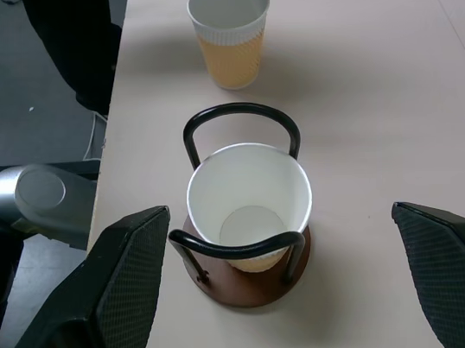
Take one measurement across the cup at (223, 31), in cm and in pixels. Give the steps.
Actual size: about 6.2 cm
Edges: (194, 27), (262, 38)
Size in the image = sqrt((262 - 194)^2 + (38 - 27)^2) = 69 px
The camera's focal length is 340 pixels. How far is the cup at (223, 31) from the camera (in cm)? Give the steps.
Distance from the camera = focal length * actual size / size in the image = 340 * 6.2 / 69 = 30.6 cm
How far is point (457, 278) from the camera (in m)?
0.073
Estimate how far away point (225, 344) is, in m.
0.244
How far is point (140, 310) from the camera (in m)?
0.076
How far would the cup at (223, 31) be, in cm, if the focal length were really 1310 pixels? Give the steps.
Distance from the camera = focal length * actual size / size in the image = 1310 * 6.2 / 69 = 117.7 cm
